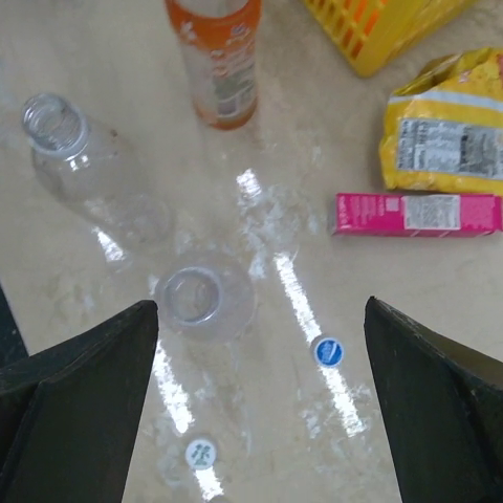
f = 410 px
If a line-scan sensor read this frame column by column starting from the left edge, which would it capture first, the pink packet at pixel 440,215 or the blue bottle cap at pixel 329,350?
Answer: The blue bottle cap.
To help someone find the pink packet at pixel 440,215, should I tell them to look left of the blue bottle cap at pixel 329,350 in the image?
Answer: No.
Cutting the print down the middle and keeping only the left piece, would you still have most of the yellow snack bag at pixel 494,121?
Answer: No.
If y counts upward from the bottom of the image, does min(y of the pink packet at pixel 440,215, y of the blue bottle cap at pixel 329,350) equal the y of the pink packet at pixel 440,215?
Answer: No.
